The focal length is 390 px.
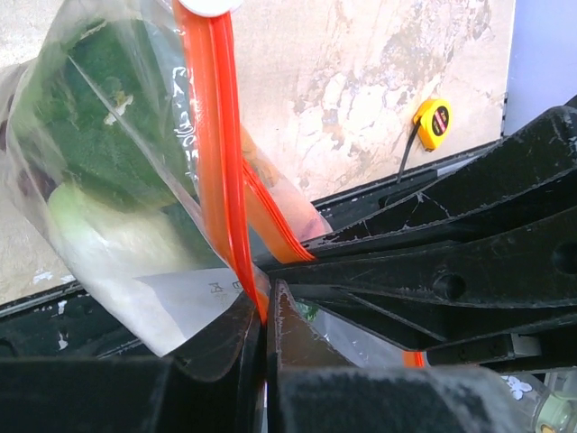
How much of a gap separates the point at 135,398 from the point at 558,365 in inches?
5.43

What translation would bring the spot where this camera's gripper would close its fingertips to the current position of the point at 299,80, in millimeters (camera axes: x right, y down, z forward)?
(18, -162, 245)

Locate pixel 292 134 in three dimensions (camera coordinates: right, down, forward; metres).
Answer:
(0.004, -0.084, 0.402)

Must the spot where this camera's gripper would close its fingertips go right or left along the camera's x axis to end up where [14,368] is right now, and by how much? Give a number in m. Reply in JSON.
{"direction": "left", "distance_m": 0.016}

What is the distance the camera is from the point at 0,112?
24.8 centimetres

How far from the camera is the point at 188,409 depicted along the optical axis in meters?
0.039

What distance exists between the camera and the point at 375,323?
16.2 centimetres

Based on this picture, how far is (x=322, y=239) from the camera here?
0.148 metres

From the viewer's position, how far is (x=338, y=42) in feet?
1.350

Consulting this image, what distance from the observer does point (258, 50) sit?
1.171 ft

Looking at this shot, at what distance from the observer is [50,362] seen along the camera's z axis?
32 mm

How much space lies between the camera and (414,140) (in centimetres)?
52.7

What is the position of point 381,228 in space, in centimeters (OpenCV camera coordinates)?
(3.3, 0.4, 13.6)

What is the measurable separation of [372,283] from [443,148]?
506 millimetres

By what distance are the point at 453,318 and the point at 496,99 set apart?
61.9 centimetres

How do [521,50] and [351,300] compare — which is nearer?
[351,300]

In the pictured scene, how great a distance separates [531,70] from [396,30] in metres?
0.359

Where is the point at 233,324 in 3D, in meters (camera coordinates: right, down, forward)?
(-0.013, 0.026, 0.093)

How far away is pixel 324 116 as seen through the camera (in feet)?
1.387

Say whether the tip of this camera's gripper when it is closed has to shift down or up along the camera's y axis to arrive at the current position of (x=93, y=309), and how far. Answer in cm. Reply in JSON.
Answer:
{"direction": "down", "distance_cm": 5.1}

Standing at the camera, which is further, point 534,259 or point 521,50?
point 521,50

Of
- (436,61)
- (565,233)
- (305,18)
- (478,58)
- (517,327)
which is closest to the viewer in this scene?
(565,233)

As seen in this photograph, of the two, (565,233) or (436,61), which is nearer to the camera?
(565,233)

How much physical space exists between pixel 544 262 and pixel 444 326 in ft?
0.187

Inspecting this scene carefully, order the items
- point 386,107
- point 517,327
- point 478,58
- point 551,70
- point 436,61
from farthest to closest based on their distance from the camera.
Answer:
point 551,70 > point 478,58 > point 436,61 > point 386,107 > point 517,327

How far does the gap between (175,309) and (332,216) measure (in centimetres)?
31.3

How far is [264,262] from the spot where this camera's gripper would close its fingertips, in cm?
0.9
